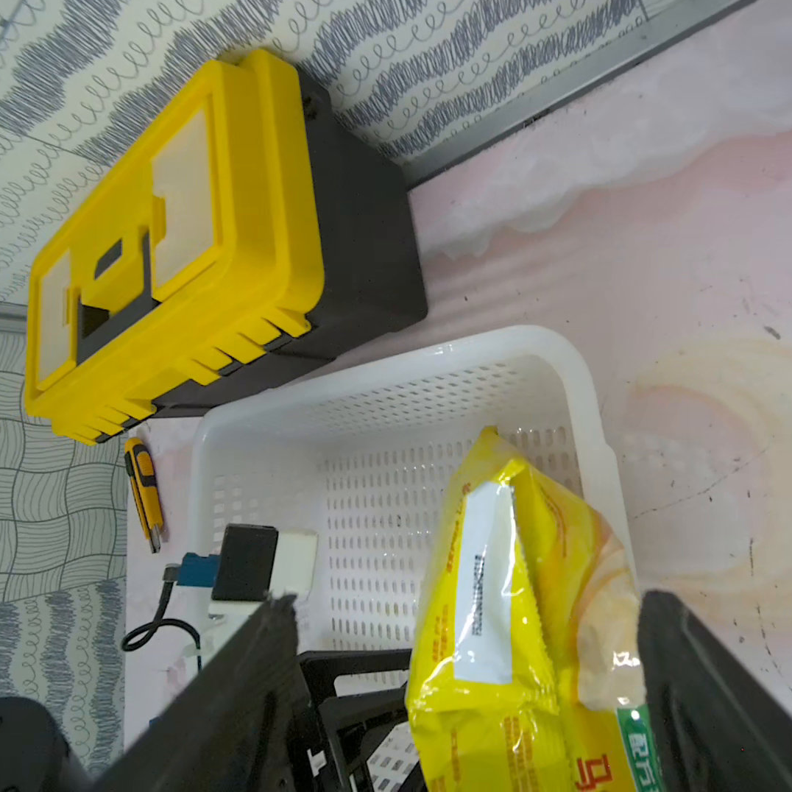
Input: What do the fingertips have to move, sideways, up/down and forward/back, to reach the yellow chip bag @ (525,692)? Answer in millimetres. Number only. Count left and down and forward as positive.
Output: (-19, +73, +30)
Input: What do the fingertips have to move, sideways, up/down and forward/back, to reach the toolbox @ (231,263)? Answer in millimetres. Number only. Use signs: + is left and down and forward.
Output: (+132, -1, +202)
